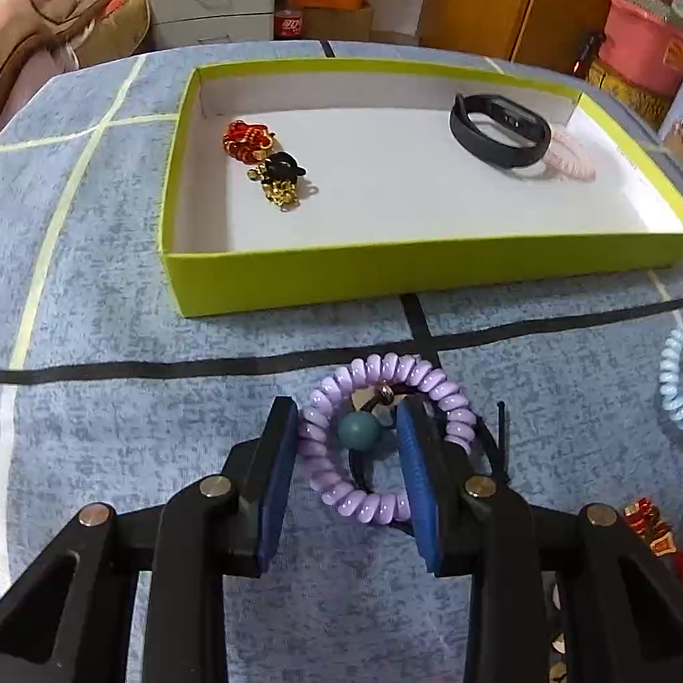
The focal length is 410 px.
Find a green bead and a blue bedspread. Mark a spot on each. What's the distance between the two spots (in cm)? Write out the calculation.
Green bead: at (357, 429), depth: about 11.4 cm
Blue bedspread: at (38, 273), depth: about 14.2 cm
Offset across the image: about 14.6 cm
Depth offset = 14.2 - 11.4 = 2.8 cm
Straight-line distance = sqrt(offset across the image^2 + depth offset^2) = sqrt(14.6^2 + 2.8^2) = 14.9 cm
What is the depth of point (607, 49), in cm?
75.1
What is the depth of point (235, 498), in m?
0.071
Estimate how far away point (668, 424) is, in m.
0.134
